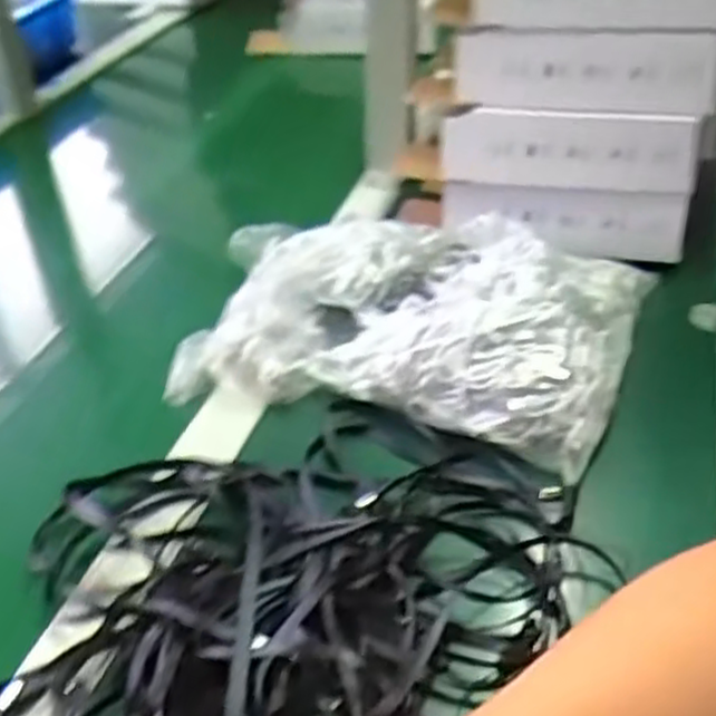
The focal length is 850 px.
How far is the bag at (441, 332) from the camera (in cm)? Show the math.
Endpoints: (176, 347), (603, 435)
True span ≈ 30.9 cm
Span in pixels = √((603 − 176)² + (435 − 347)²) = 436 px
Depth = focal length × true span / span in pixels = 850 × 30.9 / 436 = 60.2 cm
